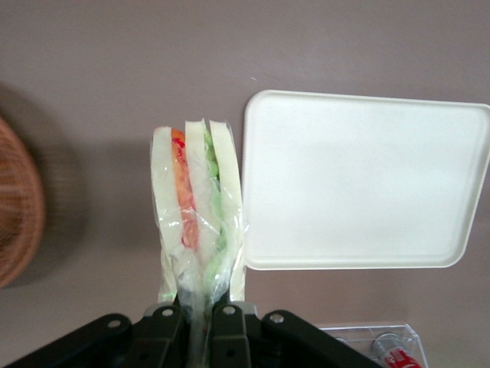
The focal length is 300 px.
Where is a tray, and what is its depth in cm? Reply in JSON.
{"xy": [359, 181], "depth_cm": 45.3}
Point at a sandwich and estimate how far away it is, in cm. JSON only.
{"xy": [197, 207], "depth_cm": 15.5}
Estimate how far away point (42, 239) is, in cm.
42.4
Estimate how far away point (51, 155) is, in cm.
39.6
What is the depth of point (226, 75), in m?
0.396
